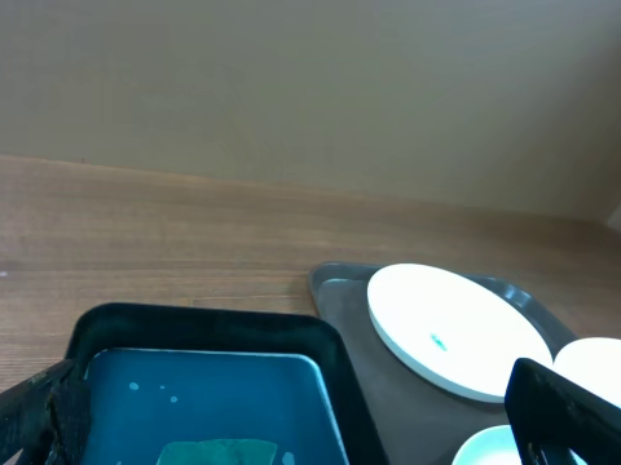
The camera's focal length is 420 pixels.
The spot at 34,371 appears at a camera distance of 27.3 centimetres.
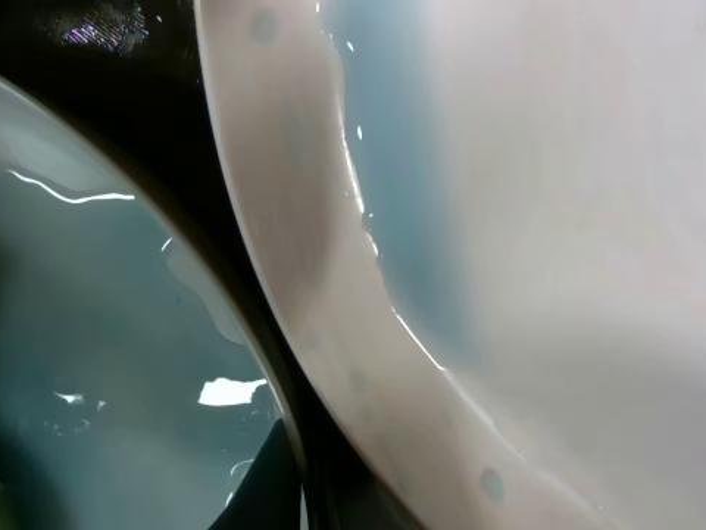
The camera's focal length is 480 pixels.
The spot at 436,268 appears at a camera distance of 8.3 centimetres.
